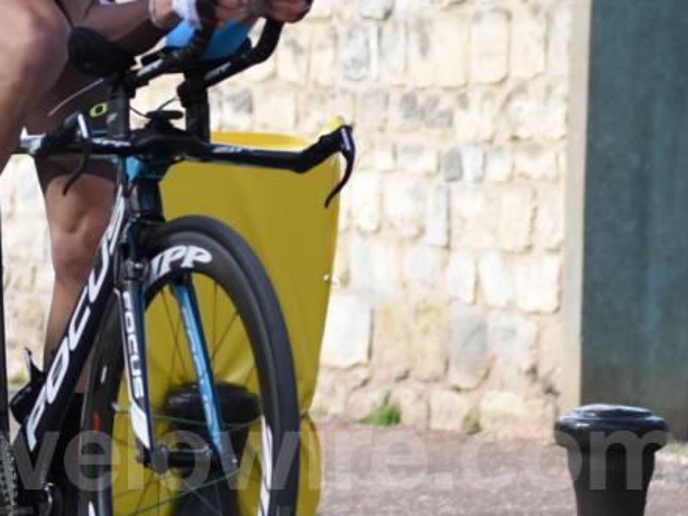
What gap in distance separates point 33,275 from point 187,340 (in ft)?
62.4

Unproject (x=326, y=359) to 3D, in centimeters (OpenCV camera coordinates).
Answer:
(-8, 47, 2473)

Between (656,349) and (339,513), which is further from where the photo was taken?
(656,349)

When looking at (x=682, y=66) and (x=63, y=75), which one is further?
(x=682, y=66)

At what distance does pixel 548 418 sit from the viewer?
2255cm

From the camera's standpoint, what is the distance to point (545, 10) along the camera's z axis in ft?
75.0

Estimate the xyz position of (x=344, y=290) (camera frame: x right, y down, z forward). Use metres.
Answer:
(0.00, 0.15, 24.55)

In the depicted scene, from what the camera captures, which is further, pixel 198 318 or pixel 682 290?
pixel 682 290

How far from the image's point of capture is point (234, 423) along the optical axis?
9332 mm

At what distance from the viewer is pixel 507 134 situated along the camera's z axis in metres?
23.2

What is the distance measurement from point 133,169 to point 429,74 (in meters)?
13.9

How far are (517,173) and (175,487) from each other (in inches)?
532

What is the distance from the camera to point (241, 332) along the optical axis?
915 cm

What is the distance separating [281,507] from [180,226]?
92 centimetres

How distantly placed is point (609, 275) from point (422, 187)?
162cm

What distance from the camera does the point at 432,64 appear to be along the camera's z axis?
23.8m

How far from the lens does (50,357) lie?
1044 centimetres

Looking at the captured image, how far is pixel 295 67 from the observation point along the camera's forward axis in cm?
2516

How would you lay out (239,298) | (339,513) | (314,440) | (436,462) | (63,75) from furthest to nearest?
(436,462), (339,513), (314,440), (63,75), (239,298)

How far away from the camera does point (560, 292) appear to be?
22.6 metres

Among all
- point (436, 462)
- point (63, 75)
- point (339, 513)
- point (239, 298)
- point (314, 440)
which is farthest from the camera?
point (436, 462)

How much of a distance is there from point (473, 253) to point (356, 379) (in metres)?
1.24

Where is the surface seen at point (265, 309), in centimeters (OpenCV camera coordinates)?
(-13, 9, 897)
